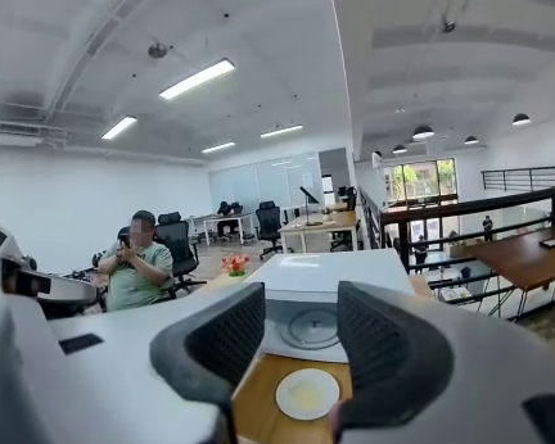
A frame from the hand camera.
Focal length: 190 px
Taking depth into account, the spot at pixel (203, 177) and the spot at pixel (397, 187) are 609.9 centimeters apart.
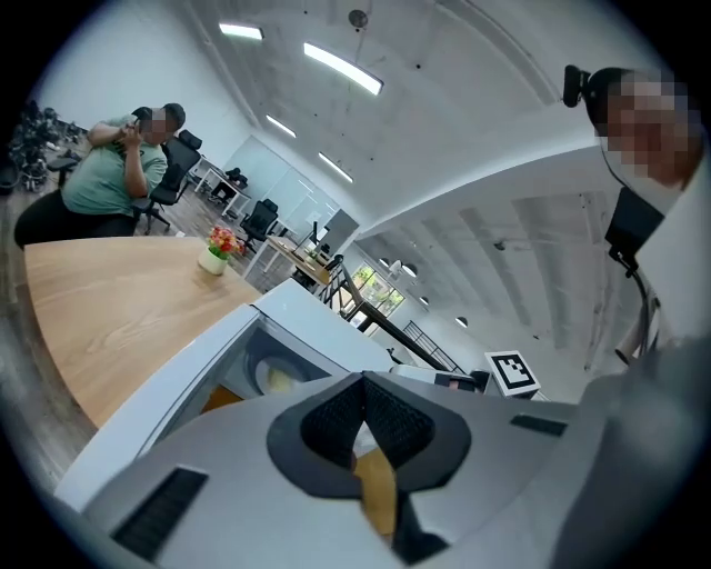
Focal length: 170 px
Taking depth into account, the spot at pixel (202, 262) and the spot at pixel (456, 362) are 717.5 centimeters apart.
